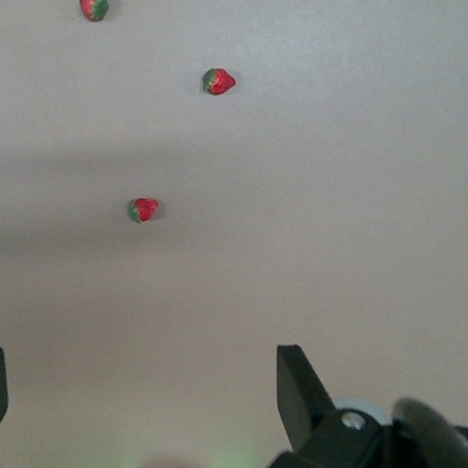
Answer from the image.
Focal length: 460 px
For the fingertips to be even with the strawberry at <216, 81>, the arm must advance 16 in.
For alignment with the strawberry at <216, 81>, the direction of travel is right.
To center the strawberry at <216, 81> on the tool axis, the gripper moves 3 in right and 5 in up.
